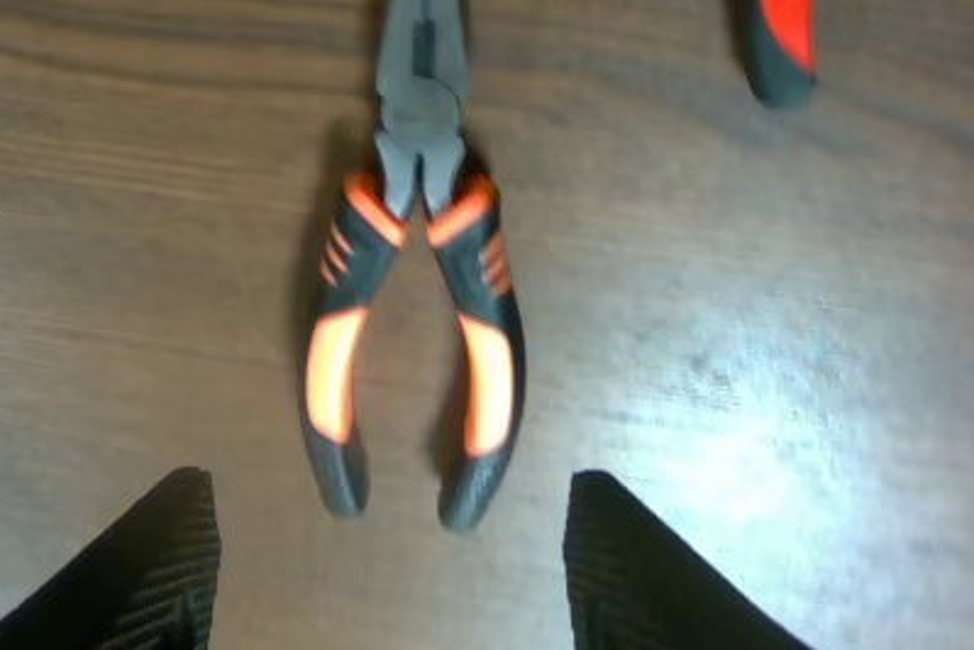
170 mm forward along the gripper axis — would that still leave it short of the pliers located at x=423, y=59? No.
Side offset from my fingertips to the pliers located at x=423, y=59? Estimate: 7 mm right.
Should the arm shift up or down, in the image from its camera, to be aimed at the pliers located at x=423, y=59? Up from the camera's view.
